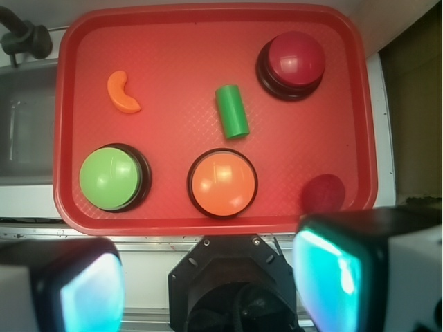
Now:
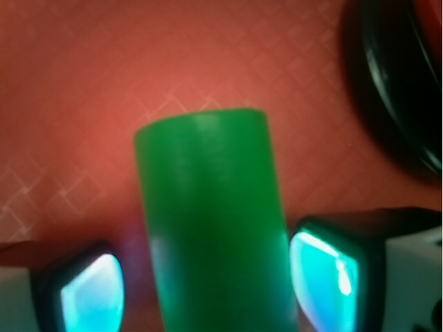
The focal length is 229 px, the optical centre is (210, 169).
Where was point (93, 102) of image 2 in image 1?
[201, 92]
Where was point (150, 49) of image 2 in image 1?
[215, 77]
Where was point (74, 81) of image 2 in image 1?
[196, 87]
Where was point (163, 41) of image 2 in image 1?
[218, 74]
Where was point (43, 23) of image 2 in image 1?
[184, 71]
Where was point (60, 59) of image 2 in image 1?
[191, 81]
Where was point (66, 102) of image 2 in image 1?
[194, 93]
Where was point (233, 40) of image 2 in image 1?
[238, 72]
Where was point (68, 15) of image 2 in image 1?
[191, 69]
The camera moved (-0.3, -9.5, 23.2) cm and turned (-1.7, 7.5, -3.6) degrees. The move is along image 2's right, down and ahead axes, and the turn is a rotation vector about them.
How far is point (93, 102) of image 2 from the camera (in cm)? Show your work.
In image 1: (201, 92)
Lens distortion: small
With the camera's turn undone = (201, 92) rotated by (1.7, -7.5, 3.6) degrees = (176, 82)
Shift in x = 176 − 93 = 83 px
Pixels from centre = 176 − 210 = -34 px
Depth = (focal length × move right − pixels from centre × move ahead) ÷ shift = (229 × (-0.3) − (-34) × 23.2) ÷ 83 = (-68.7 − (-788.8)) ÷ 83 = 720.1 ÷ 83 = 8.7 cm
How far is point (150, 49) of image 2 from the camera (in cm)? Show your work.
In image 1: (215, 77)
Lens distortion: small
With the camera's turn undone = (215, 77) rotated by (1.7, -7.5, 3.6) degrees = (191, 68)
Shift in x = 191 − 150 = 41 px
Pixels from centre = 191 − 210 = -19 px
Depth = (focal length × move right − pixels from centre × move ahead) ÷ shift = (229 × (-0.3) − (-19) × 23.2) ÷ 41 = (-68.7 − (-440.8)) ÷ 41 = 372.1 ÷ 41 = 9.1 cm
